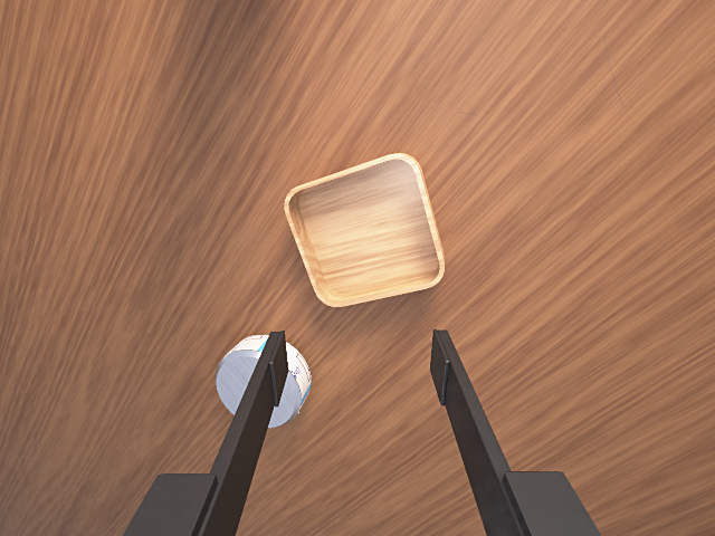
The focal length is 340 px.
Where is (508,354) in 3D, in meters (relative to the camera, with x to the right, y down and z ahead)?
(0.123, 0.071, 0.276)

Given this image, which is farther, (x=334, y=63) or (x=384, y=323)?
(x=384, y=323)

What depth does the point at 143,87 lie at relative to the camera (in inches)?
10.65

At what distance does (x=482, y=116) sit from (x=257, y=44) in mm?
166

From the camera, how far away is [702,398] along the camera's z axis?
0.832 ft

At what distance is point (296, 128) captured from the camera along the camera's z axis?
0.836 ft

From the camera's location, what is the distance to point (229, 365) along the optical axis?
0.985ft

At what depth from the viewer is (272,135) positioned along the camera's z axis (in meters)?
0.26

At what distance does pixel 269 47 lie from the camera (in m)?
0.24

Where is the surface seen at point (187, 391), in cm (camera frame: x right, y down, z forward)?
(-18.8, 13.6, 37.4)

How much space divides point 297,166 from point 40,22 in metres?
0.24

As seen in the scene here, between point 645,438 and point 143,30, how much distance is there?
506 millimetres

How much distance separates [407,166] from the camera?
24.3 centimetres

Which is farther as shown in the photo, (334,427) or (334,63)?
(334,427)

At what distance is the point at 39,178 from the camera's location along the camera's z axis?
32.3 centimetres

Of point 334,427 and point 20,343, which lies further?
point 20,343

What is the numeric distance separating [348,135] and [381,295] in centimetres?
12.1
